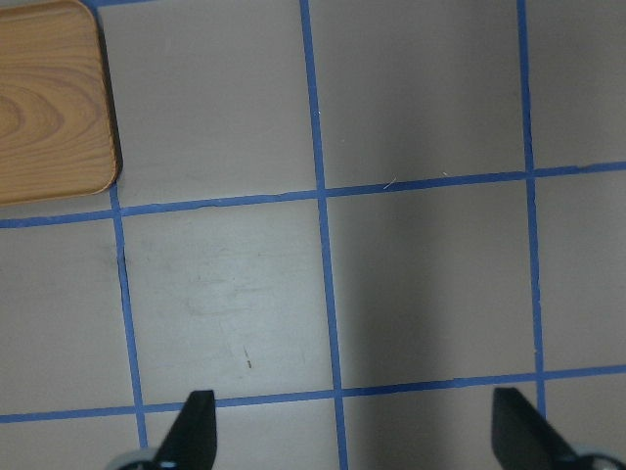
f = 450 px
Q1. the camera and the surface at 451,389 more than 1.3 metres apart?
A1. no

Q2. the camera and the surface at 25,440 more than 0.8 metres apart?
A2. no

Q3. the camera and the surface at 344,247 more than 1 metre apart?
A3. no

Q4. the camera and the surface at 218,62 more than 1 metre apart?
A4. no

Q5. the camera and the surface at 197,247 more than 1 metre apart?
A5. no

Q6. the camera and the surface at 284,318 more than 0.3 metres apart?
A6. yes

